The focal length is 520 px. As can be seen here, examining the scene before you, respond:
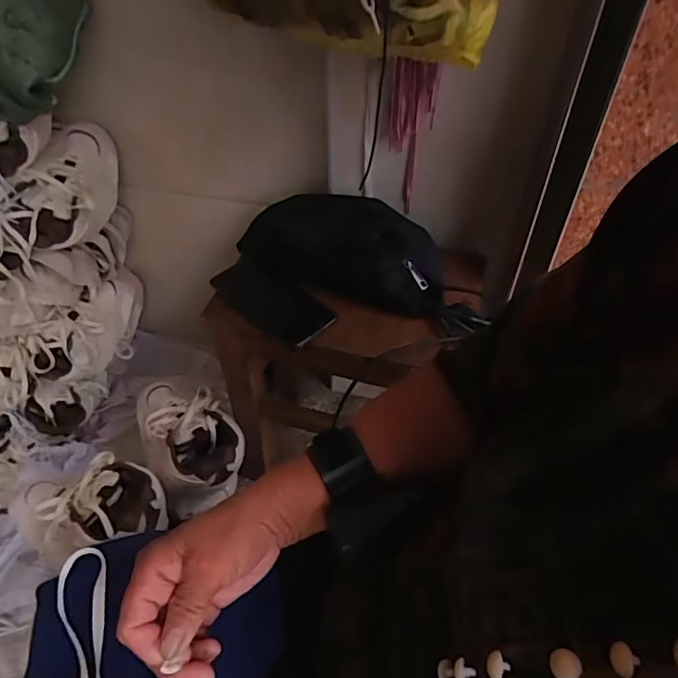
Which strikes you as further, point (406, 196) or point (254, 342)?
point (406, 196)

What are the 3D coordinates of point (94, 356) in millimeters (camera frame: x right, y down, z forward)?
(-408, 29, 869)

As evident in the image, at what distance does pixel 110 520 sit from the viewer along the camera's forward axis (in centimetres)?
64.4

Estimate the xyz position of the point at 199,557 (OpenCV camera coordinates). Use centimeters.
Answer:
(-8.4, 13.1, 31.3)

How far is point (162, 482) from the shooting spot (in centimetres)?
74.0

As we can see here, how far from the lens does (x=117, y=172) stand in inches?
33.77

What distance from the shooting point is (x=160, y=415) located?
765 millimetres

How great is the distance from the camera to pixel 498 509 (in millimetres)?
241

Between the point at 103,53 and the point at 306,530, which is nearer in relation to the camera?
the point at 306,530

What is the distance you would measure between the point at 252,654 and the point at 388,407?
200 millimetres

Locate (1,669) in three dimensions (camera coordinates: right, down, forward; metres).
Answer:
(-0.474, 0.463, 0.729)

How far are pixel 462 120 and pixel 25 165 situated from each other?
0.584 m

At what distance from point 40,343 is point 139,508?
13.68 inches

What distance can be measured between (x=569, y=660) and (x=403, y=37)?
1.552 ft

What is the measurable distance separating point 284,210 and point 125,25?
54.9cm

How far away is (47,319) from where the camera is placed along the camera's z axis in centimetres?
82.1

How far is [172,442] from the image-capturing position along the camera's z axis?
72.5 cm

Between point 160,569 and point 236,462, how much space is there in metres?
0.442

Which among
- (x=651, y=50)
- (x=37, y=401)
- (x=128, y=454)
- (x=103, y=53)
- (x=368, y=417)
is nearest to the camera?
(x=368, y=417)

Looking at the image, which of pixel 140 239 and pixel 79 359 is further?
pixel 140 239

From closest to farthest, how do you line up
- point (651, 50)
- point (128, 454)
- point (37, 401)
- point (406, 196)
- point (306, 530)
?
point (306, 530)
point (651, 50)
point (406, 196)
point (37, 401)
point (128, 454)

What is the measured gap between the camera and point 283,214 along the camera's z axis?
705 millimetres

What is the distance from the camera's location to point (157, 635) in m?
0.309
